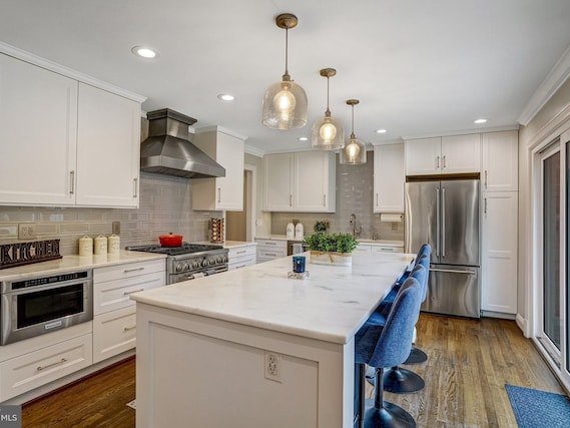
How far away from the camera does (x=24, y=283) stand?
7.01 feet

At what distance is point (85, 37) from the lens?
212cm

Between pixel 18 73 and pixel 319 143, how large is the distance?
7.09ft

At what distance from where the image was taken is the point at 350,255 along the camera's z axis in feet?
8.36

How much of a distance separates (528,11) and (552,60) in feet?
2.74

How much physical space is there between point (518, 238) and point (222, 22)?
4.10 m

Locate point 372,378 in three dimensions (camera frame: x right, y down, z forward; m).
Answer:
(0.66, 1.25, 2.63)

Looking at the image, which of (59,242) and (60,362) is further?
(59,242)

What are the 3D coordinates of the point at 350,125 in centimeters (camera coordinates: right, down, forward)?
(80, -108, 424)

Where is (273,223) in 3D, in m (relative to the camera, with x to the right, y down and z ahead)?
(-0.21, 0.17, 6.27)

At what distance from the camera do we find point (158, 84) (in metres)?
2.90

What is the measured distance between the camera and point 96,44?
2205 mm

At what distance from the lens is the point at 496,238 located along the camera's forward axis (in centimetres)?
432

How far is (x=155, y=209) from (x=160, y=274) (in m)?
1.04

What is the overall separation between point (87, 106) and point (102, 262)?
1278mm

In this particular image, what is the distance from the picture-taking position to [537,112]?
3398 millimetres

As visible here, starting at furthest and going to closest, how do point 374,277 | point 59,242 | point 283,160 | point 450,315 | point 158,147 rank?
point 283,160, point 450,315, point 158,147, point 59,242, point 374,277

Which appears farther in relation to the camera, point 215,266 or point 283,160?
point 283,160

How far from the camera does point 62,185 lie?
8.52 feet

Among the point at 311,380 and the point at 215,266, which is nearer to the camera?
the point at 311,380

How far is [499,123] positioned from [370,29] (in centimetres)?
289

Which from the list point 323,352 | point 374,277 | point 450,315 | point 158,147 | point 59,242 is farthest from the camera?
point 450,315

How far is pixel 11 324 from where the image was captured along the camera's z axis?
6.78 feet
